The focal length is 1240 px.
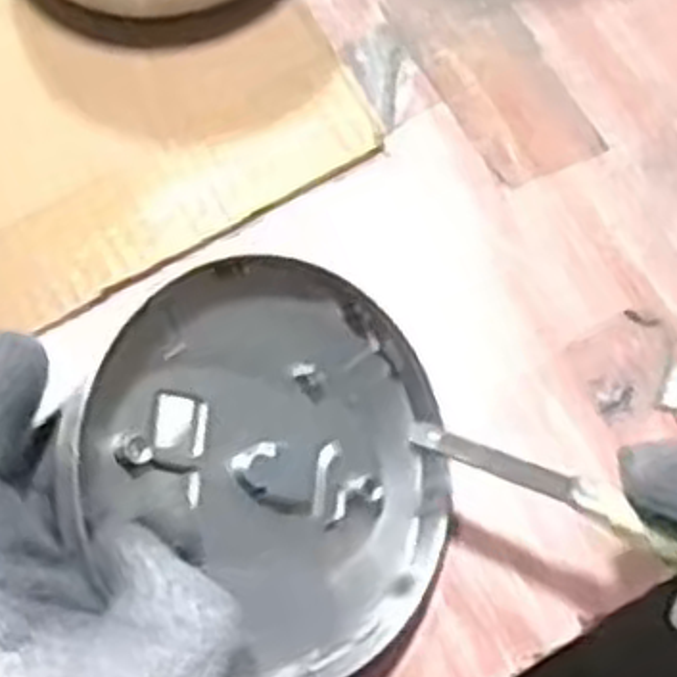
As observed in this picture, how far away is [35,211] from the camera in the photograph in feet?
1.587

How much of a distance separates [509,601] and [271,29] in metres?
0.243

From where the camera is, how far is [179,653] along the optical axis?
33.8 cm

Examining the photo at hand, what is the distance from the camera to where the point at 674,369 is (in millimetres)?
456

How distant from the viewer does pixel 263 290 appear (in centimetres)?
41.3

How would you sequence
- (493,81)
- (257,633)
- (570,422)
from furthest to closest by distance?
(493,81)
(570,422)
(257,633)

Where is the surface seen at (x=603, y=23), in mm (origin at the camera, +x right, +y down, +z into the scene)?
(108, -128, 502)

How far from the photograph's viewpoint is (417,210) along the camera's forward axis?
0.479 metres

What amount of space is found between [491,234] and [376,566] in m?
0.133

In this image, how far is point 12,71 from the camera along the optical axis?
498mm

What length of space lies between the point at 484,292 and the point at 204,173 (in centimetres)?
11.8

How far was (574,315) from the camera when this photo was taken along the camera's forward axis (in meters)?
0.463

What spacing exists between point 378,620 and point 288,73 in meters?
0.217

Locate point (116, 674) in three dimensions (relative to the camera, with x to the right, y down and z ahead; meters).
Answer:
(-0.059, 0.088, 0.332)

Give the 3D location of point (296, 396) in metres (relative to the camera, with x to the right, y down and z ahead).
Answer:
(-0.014, 0.019, 0.423)

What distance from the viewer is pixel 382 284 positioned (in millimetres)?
468

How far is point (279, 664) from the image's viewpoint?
399mm

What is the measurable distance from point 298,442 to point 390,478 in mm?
39

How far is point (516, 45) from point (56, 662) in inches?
11.99

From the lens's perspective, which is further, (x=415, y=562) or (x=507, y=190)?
(x=507, y=190)

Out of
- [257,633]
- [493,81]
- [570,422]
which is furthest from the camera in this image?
[493,81]

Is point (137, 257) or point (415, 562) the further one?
point (137, 257)
